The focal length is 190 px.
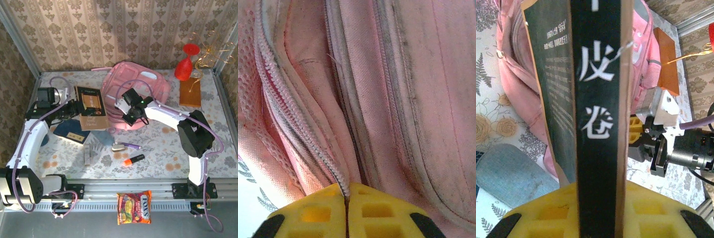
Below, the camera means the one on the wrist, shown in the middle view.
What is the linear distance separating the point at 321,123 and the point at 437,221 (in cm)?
8.2

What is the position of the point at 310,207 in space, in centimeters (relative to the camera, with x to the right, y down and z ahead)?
(-1.7, 3.2, 6.9)

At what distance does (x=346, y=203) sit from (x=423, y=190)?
0.046 m

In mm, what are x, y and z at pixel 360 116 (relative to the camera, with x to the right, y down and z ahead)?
(2, -1, 101)

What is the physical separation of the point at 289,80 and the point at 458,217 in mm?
102

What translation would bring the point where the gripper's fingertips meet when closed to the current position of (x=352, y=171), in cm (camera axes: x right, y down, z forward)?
(0.3, -1.0, 0.3)

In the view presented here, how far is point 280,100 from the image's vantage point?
8.4 centimetres

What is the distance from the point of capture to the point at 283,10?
8.7 centimetres

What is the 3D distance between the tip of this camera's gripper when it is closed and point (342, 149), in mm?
21

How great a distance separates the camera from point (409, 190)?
0.348ft

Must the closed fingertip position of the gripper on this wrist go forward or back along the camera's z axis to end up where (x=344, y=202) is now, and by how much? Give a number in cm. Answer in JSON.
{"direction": "back", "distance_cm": 2.2}

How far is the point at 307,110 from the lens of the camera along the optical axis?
8.4cm

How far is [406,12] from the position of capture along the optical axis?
3.78 inches

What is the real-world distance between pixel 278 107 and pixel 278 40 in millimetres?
30

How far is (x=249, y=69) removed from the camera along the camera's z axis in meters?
0.095

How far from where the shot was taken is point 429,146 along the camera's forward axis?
0.097 metres

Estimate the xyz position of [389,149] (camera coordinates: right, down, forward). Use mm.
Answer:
(17, 16, 103)

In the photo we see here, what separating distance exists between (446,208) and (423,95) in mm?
56

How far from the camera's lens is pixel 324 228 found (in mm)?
58

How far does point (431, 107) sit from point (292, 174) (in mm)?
77

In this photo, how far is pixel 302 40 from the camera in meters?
0.097

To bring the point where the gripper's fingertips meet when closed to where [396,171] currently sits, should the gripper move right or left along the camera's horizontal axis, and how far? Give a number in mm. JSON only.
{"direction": "right", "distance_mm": 26}
